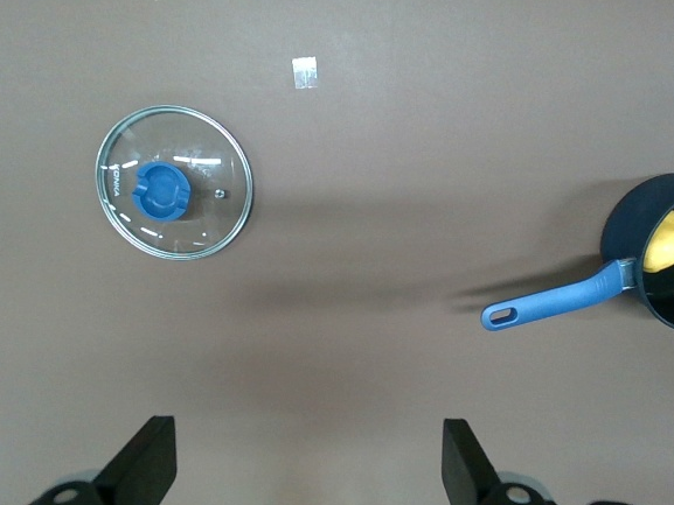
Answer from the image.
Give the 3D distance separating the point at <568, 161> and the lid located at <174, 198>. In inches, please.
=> 17.0 in.
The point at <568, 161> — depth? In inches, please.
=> 20.0 in.
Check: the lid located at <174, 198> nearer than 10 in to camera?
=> No.
